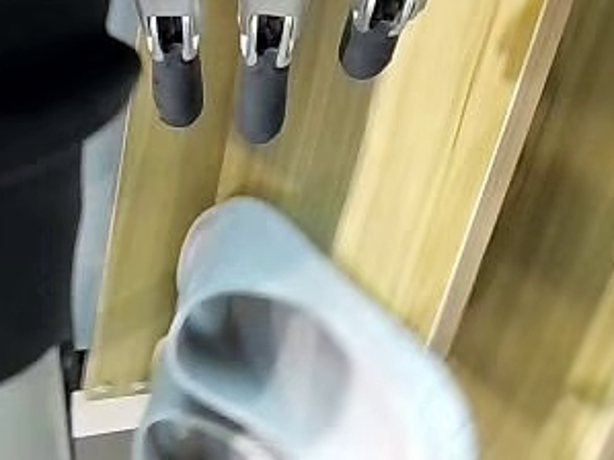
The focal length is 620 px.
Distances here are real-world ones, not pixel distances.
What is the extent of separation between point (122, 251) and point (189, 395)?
117 mm

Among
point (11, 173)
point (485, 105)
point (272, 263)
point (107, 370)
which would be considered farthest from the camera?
point (107, 370)

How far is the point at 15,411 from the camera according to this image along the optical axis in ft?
0.19

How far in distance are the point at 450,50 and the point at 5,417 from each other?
9.46 inches

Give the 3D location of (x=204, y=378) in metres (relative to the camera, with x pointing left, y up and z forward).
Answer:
(0.060, -0.084, 0.363)

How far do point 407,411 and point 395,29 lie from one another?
201 millimetres

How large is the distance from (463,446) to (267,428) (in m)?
0.10

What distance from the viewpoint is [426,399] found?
0.978 feet

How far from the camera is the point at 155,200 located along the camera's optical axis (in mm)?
437

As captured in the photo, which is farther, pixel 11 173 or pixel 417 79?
pixel 417 79

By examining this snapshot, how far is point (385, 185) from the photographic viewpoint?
0.30 m

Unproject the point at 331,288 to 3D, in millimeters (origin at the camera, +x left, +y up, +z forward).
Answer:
(-11, -29, 333)

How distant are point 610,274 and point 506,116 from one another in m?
0.18

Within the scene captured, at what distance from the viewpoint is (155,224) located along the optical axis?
446 mm

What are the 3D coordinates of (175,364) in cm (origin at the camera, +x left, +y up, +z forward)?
(7.7, -7.7, 36.1)

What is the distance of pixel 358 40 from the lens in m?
0.15

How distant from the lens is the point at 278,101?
0.17 metres

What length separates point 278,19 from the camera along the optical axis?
13.8cm

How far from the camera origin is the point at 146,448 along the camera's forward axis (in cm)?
39.9

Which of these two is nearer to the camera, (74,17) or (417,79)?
(74,17)

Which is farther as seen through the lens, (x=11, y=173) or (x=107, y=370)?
(x=107, y=370)

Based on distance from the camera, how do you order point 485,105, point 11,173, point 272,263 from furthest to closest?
point 272,263, point 485,105, point 11,173

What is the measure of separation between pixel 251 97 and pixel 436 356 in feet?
0.59
